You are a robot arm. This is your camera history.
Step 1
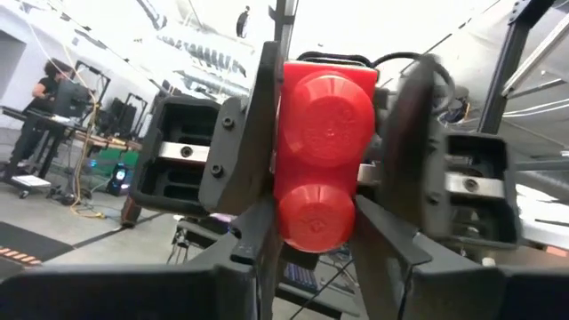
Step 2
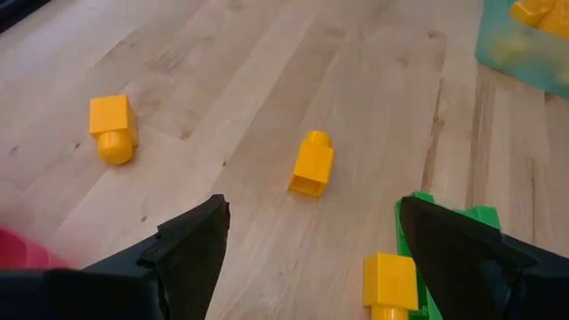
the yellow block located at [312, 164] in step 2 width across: 0.033 meters.
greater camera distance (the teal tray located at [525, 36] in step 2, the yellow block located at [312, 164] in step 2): The teal tray.
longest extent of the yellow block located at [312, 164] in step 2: 0.064 meters.
